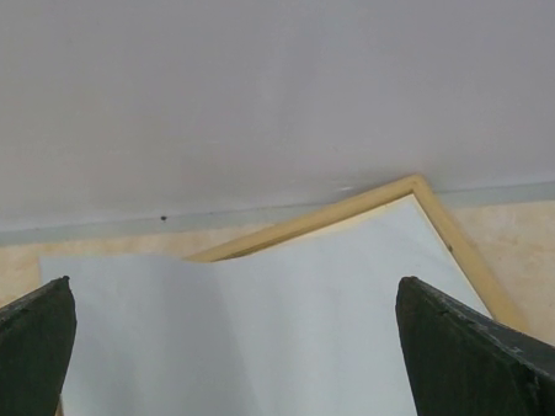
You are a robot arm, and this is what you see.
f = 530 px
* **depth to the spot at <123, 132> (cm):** 49.6
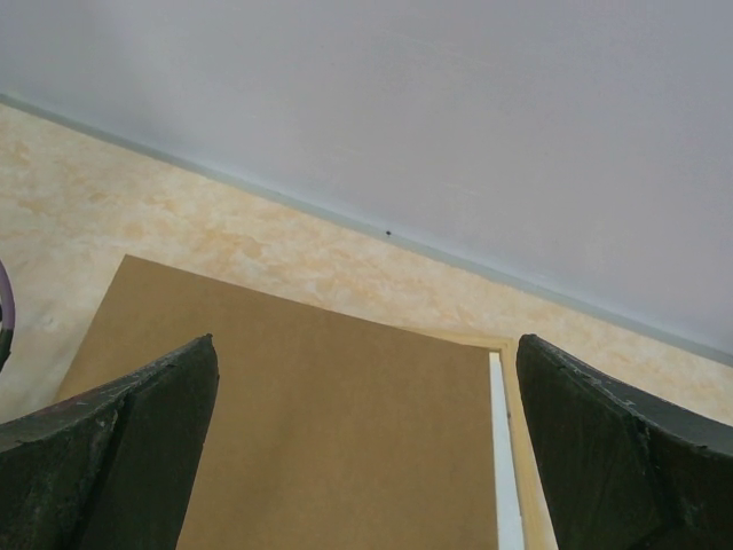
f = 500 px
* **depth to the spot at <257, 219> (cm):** 62.5
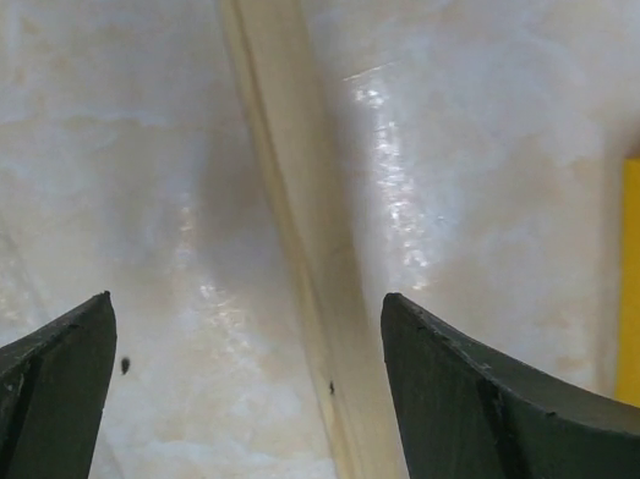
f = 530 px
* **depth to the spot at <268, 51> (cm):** 15.3
